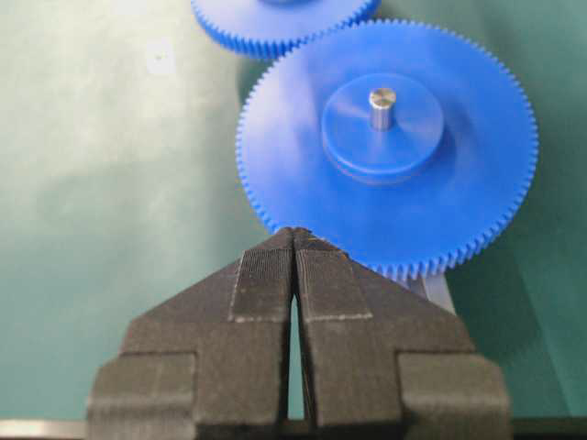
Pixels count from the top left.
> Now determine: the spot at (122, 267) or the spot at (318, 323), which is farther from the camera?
Checking the spot at (122, 267) against the spot at (318, 323), the farther from the camera turns out to be the spot at (122, 267).
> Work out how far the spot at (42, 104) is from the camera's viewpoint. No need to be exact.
In camera coordinates, the spot at (42, 104) has a depth of 396 millimeters.
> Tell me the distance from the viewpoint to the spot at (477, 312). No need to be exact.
The spot at (477, 312) has a depth from the camera of 295 millimeters.
